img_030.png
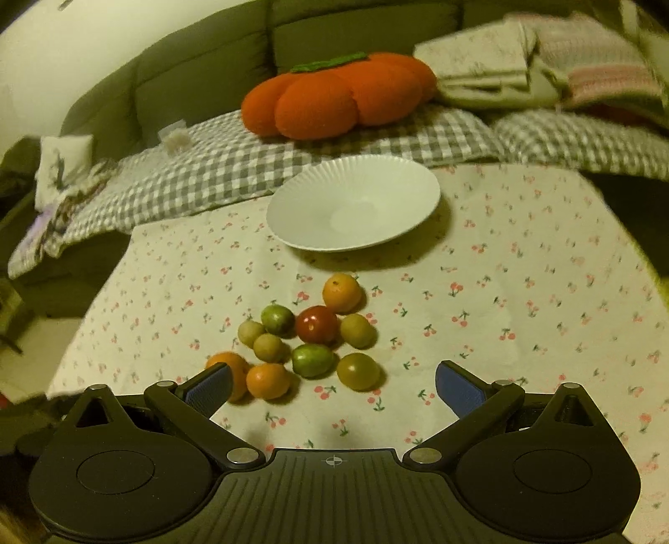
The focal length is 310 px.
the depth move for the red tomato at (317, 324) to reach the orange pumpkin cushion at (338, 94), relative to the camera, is farther
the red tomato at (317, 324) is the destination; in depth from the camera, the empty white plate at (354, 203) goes closer
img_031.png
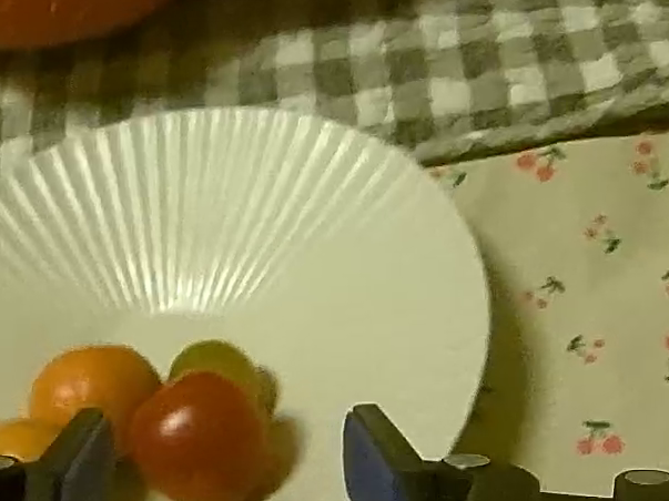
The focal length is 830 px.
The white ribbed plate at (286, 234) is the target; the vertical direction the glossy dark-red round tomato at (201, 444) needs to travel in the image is up.
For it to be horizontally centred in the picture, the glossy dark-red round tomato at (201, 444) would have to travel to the right.
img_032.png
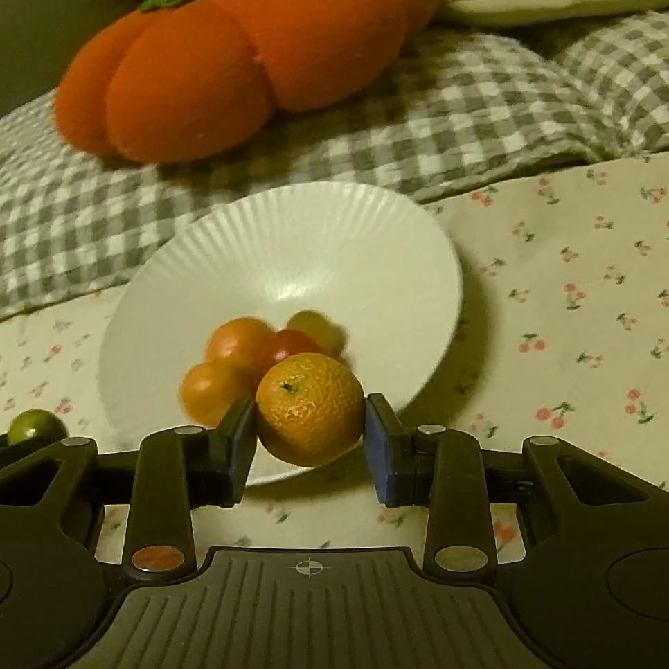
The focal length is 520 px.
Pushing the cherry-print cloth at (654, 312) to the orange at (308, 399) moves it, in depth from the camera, closer
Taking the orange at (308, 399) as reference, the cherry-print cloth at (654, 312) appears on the right side in the photo.
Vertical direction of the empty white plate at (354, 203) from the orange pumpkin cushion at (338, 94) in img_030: down
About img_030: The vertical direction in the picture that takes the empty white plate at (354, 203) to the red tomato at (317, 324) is down.
